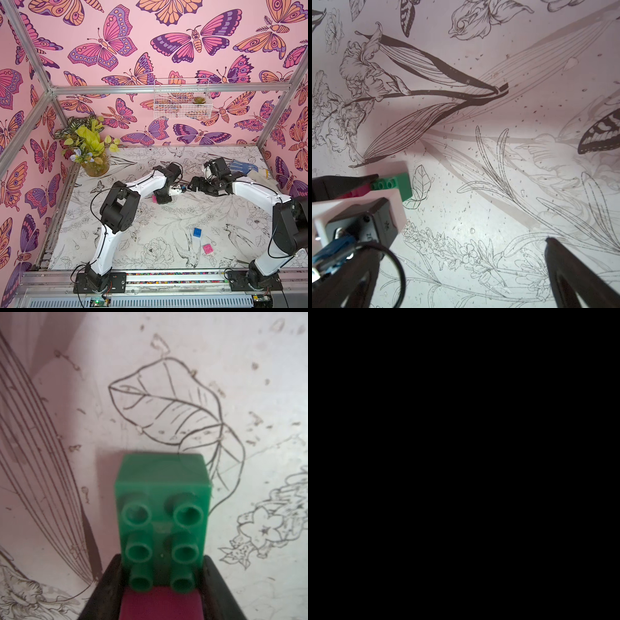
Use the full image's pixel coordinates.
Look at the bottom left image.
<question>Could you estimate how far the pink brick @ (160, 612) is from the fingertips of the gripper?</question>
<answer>16 mm.</answer>
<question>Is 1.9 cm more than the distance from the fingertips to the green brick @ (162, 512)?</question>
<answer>Nope.</answer>
